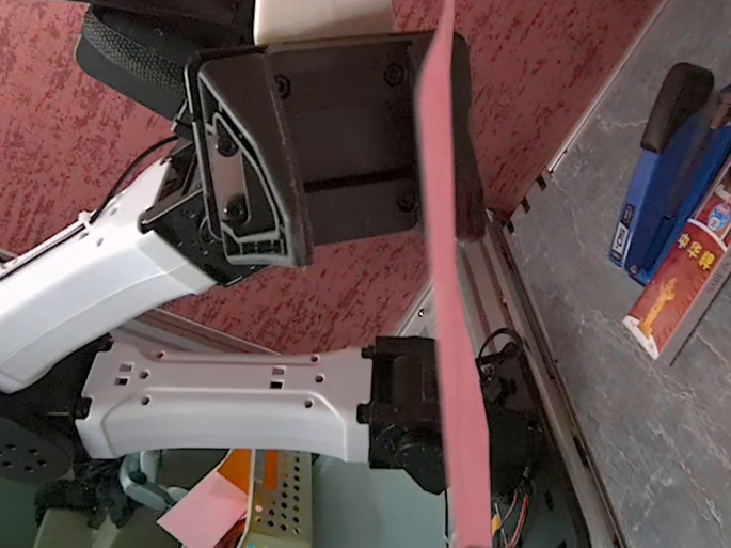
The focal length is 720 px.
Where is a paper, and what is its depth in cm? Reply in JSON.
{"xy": [210, 509], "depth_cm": 83.9}
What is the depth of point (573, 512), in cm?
51.0
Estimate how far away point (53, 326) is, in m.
0.417
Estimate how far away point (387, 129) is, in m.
0.264
